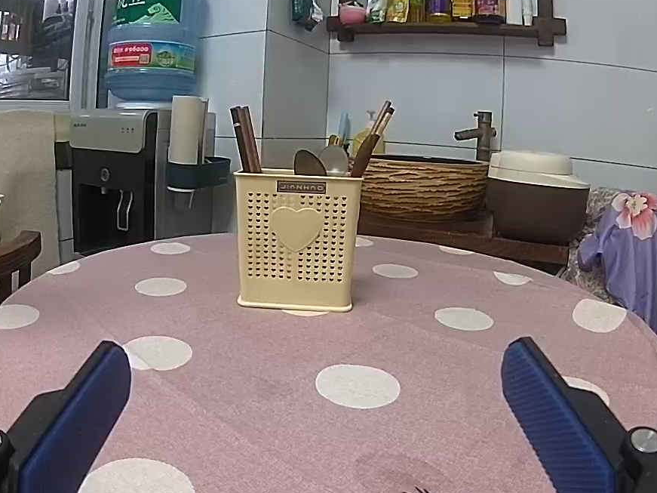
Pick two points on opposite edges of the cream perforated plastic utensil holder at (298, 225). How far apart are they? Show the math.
Actual size ≈ 13.0 cm
Opposite edges: (238, 236), (355, 244)
Apparent size = √((355 - 238)² + (244 - 236)²) = 117 px
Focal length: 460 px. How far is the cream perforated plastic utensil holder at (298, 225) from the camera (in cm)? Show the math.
Depth = focal length × actual size / apparent size = 460 × 13.0 / 117 = 51.1 cm
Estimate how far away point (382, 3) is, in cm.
134.4
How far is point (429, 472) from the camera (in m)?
0.25
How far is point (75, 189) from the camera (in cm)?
118.5
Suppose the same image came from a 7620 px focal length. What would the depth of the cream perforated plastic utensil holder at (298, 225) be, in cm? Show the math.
Depth = focal length × actual size / apparent size = 7620 × 13.0 / 117 = 846.7 cm
